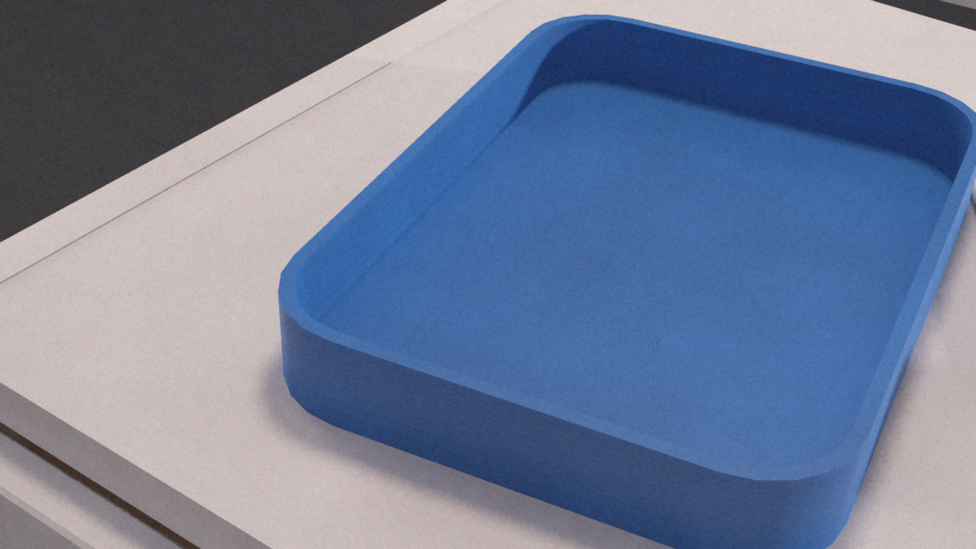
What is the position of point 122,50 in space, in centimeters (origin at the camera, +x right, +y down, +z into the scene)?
(-75.0, -45.9, 293.8)

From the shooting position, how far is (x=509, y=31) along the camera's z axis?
1.403 feet

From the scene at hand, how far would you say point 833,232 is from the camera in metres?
0.339

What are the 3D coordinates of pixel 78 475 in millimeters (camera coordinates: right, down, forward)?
(-97, 47, 338)

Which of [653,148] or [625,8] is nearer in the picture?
[653,148]

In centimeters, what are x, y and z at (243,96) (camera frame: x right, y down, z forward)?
(-47.7, -34.8, 279.7)

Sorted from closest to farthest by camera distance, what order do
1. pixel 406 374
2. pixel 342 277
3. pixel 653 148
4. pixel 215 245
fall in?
pixel 406 374, pixel 342 277, pixel 215 245, pixel 653 148

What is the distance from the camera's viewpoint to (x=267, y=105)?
38.6 cm

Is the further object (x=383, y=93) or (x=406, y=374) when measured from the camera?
(x=383, y=93)

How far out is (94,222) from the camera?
13.29 inches

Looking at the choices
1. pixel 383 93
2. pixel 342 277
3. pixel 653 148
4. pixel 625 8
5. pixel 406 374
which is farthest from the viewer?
pixel 625 8

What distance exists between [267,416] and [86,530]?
0.041 metres

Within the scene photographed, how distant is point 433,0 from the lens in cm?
318.0

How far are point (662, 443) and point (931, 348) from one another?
3.50 inches

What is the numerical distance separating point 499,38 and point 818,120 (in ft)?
0.330

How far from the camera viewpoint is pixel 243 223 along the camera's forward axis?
34.0 cm

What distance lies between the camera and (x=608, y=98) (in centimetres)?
38.9

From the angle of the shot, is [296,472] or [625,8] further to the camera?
[625,8]

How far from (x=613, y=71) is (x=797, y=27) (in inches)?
2.94

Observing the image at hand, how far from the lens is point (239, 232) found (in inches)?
13.27

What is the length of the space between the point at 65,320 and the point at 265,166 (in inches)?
2.91

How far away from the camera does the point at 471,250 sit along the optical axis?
328 millimetres

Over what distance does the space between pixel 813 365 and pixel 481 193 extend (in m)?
0.094
